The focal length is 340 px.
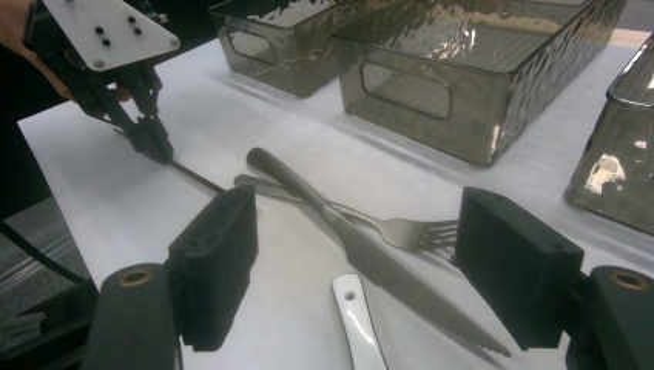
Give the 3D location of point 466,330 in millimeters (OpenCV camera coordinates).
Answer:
(72, 74, 170)

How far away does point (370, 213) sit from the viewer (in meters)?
0.24

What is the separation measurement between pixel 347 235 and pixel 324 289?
4.0cm

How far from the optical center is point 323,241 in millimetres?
227

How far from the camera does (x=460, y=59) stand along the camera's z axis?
0.37 m

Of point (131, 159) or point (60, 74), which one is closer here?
point (60, 74)

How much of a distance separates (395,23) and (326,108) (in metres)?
0.11

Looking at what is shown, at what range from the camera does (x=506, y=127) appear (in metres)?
0.23

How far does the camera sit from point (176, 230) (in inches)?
10.03

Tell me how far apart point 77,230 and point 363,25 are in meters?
0.30

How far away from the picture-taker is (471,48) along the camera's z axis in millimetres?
384

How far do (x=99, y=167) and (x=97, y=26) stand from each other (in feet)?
0.54

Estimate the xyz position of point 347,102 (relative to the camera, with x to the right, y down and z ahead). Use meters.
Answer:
(0.021, -0.080, 0.320)

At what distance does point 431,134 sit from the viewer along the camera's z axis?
26.4 centimetres

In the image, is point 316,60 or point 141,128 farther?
point 316,60

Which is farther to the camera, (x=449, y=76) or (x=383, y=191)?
(x=383, y=191)

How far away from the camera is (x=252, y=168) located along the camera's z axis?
293mm
